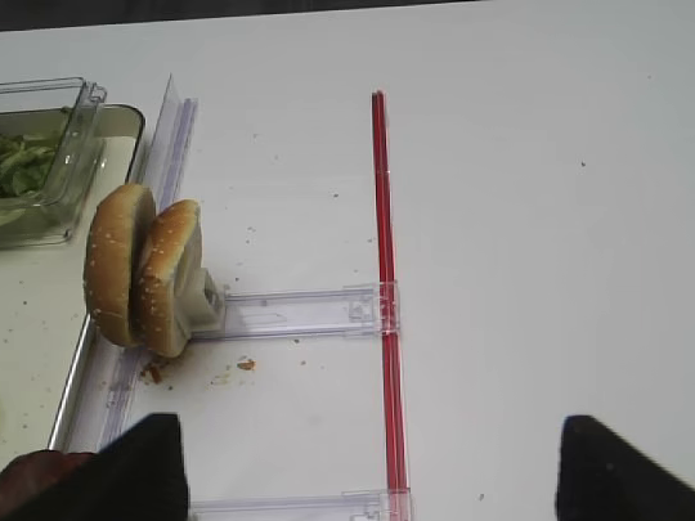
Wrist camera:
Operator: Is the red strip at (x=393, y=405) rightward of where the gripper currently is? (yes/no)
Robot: Yes
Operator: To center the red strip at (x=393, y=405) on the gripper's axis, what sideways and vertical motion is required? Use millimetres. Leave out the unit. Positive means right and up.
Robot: (13, -124)
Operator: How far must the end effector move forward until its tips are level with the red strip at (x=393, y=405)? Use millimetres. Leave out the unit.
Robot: 217
